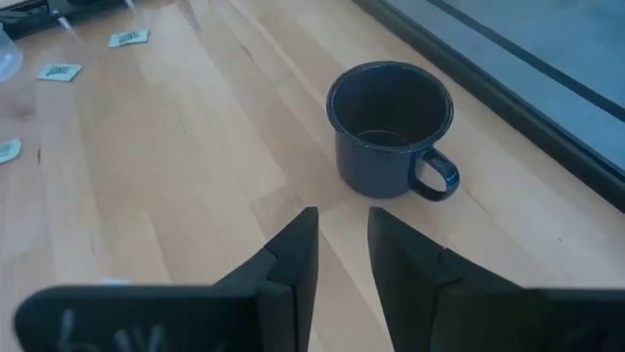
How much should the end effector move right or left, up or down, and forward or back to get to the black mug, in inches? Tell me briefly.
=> I'd say 3 inches right, 0 inches up and 9 inches forward.
